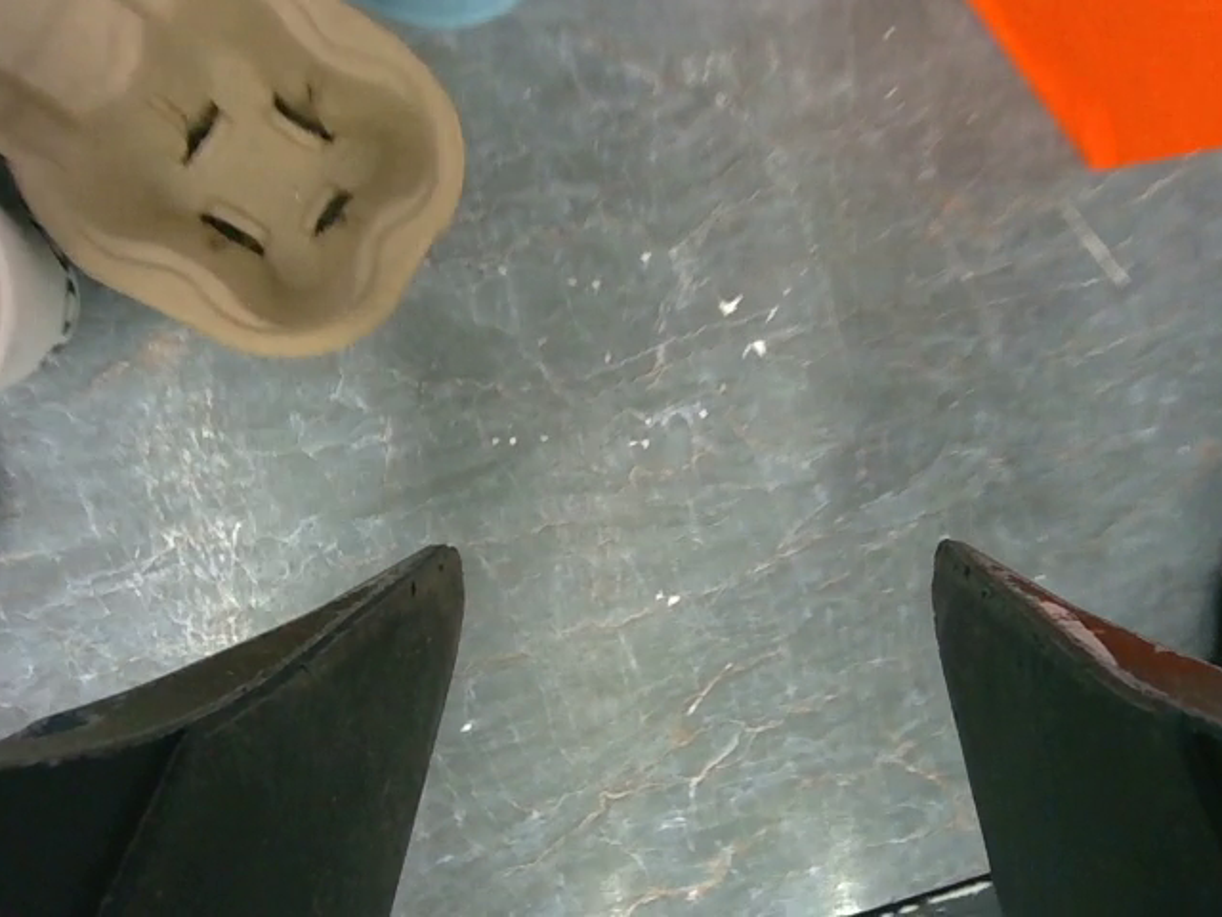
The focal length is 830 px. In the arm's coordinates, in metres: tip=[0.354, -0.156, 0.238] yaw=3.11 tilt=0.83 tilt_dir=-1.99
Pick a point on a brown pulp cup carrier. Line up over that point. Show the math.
Brown pulp cup carrier: at (228, 132)
Spot straight below the gripper: (499, 441)
Gap right in the picture ≈ -0.092 m
Gap up in the picture ≈ 0.110 m
Picture right, in the arm's axes = (cos(yaw), sin(yaw)) = (cos(3.11), sin(3.11)) = (-1.000, 0.032)
Picture up, in the arm's axes = (-sin(yaw), cos(yaw)) = (-0.032, -1.000)
Move = gap right × picture right + gap up × picture up = -0.092 × (-1.000, 0.032) + 0.110 × (-0.032, -1.000) = (0.088, -0.113) m
New position = tip + move = (0.354, -0.156) + (0.088, -0.113) = (0.442, -0.269) m
Length of the move = √(0.088² + (-0.113)²) = 0.143 m
Lined up already (within 0.02 m)? 0.143 ≥ 0.02, so no
